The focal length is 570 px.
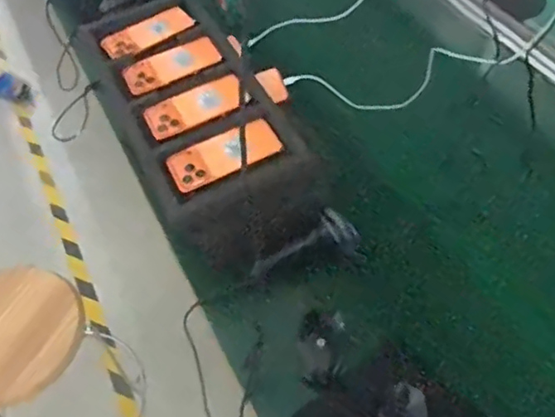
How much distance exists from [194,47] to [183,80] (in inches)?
2.81

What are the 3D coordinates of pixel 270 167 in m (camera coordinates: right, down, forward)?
(-0.011, -0.059, 0.793)

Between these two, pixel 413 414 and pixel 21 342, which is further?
pixel 21 342

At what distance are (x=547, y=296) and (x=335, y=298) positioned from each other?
28.4 centimetres

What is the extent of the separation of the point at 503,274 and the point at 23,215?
1.408 m

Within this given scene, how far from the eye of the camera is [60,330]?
1091mm

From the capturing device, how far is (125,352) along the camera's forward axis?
1.454m

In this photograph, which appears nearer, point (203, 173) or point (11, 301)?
point (203, 173)

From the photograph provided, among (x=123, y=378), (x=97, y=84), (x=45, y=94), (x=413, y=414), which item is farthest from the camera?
(x=45, y=94)

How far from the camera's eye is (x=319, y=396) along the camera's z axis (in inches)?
29.79

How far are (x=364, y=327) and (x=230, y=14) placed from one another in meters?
0.770

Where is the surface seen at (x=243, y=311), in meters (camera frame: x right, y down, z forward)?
(-0.048, 0.142, 0.788)

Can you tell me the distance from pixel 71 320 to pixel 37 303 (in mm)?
74

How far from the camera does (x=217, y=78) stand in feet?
2.912

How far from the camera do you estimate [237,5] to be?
122.8 cm

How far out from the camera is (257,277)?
2.615 ft

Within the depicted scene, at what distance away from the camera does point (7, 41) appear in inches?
82.97

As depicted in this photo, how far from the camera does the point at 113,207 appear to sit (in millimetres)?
1789

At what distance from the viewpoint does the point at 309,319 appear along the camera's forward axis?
79.2cm

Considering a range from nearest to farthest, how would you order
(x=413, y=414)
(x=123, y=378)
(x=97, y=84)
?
(x=413, y=414)
(x=97, y=84)
(x=123, y=378)

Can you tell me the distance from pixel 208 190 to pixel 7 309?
595 millimetres

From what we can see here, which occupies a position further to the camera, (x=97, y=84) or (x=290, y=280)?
(x=97, y=84)

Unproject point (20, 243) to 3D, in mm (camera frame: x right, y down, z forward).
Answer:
(-762, 102, 1662)
